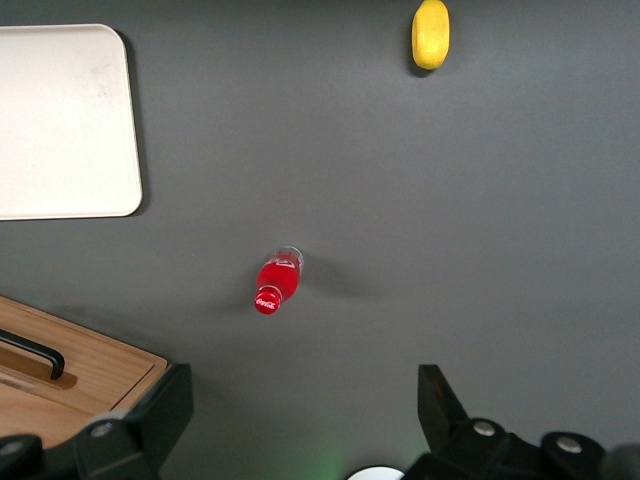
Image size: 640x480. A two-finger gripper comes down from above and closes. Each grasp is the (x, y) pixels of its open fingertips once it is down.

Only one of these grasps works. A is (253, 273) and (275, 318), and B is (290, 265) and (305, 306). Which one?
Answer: A

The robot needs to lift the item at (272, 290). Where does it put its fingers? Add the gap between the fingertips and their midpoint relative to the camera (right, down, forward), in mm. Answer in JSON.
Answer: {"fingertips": [[250, 285], [290, 301]], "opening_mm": 49, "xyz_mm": [-63, 62, 451]}

